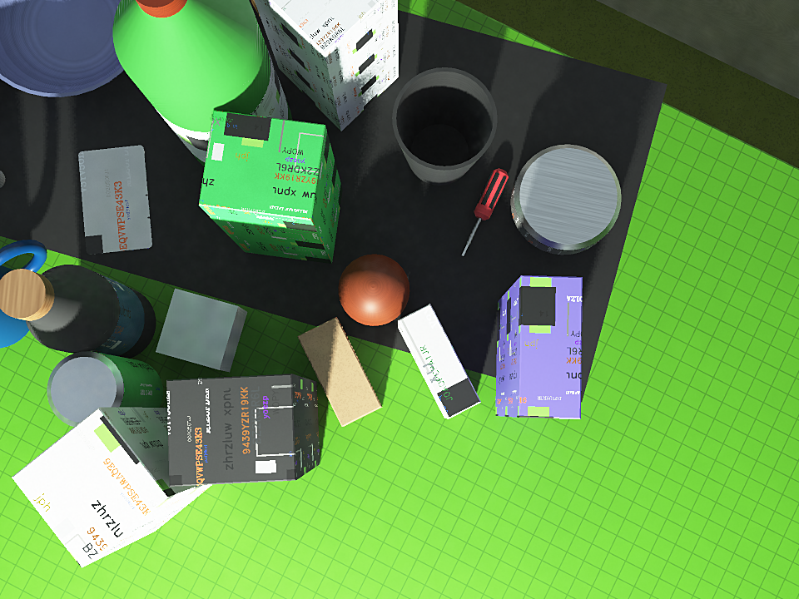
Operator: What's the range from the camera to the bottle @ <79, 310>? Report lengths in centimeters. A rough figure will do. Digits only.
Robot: 72
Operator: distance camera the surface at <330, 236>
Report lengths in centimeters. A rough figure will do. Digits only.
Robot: 85
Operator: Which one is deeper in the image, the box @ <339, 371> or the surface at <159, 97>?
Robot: box @ <339, 371>
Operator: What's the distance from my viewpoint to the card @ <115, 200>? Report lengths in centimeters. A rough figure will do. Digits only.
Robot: 90
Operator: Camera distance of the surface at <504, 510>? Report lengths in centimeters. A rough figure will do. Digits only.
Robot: 87
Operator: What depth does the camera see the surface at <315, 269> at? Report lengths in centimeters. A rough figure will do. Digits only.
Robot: 89
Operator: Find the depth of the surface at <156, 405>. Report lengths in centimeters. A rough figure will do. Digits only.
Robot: 86
